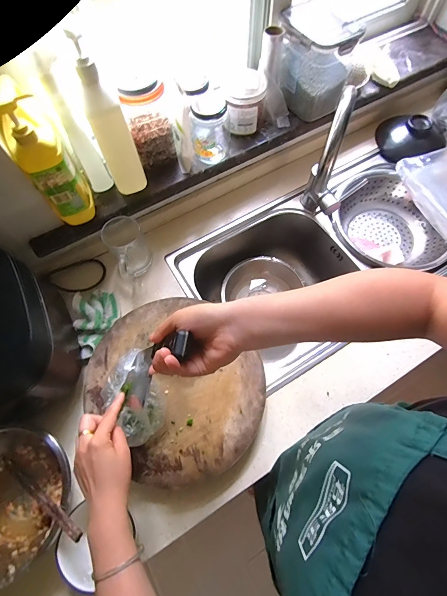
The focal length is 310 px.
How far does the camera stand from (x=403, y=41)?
906 millimetres

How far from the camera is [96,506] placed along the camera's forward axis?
1.243ft

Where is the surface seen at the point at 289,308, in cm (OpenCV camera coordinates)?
(6.9, 1.1, 32.3)

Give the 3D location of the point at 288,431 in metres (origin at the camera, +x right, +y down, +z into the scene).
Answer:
(0.124, 0.253, 0.581)

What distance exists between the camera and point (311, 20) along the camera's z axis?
962 millimetres

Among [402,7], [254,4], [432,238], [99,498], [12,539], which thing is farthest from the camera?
[402,7]

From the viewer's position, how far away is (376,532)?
205 mm

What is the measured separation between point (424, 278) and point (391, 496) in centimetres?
21.8

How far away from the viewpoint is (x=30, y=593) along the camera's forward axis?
52.9 centimetres

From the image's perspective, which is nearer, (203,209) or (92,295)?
(92,295)

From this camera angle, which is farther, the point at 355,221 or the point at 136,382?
the point at 355,221

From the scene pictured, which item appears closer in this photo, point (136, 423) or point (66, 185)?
point (136, 423)

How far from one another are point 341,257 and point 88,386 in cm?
65.7

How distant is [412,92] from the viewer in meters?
0.886

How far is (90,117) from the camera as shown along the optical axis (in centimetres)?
50.3

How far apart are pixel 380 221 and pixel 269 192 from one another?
1.107 ft

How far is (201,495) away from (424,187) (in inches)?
33.57

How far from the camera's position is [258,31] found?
694 millimetres

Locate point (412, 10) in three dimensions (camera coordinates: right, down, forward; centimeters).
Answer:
(57.0, -87.0, 92.3)

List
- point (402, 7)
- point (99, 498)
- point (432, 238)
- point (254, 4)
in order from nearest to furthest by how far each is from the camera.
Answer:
point (99, 498) < point (254, 4) < point (432, 238) < point (402, 7)

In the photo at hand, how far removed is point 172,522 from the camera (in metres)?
0.527

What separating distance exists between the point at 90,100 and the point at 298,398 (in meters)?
0.638

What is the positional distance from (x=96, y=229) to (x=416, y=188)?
78.1cm
